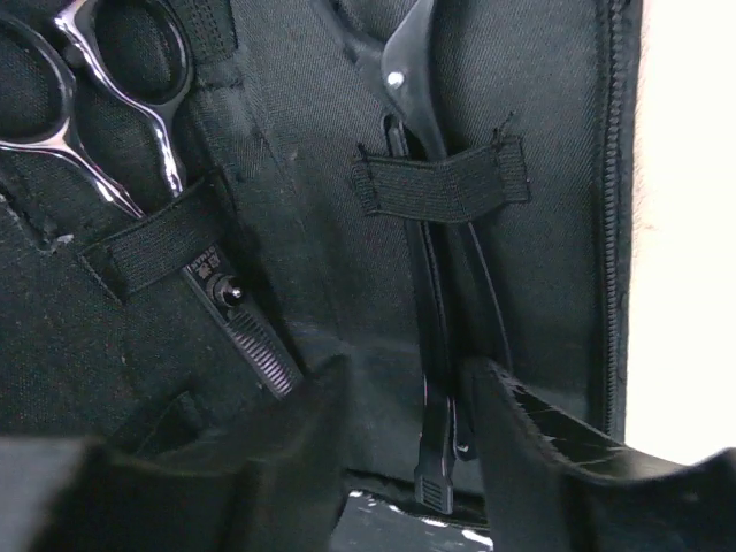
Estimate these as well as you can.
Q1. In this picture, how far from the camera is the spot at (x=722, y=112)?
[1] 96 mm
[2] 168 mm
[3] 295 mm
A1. 1

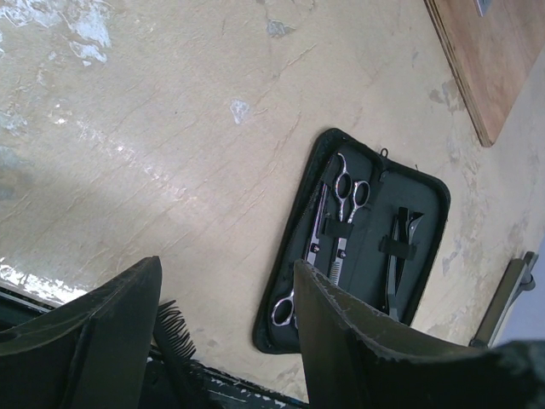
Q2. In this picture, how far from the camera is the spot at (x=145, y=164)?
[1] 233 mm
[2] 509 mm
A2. 1

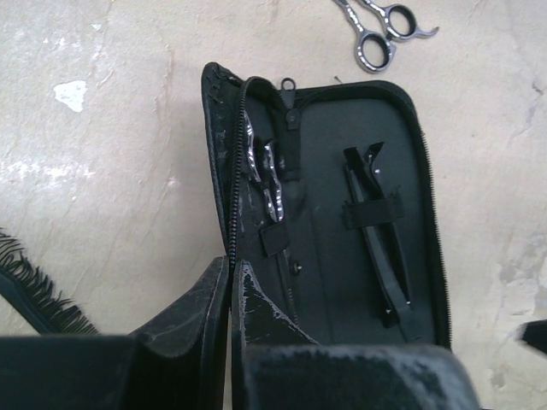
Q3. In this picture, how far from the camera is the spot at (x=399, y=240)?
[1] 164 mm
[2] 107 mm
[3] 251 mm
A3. 3

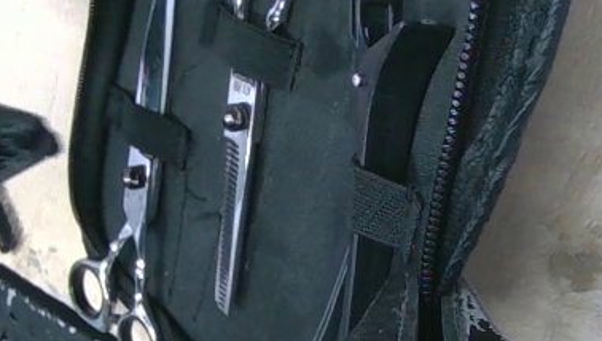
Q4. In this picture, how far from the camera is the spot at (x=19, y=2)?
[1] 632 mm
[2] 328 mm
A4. 2

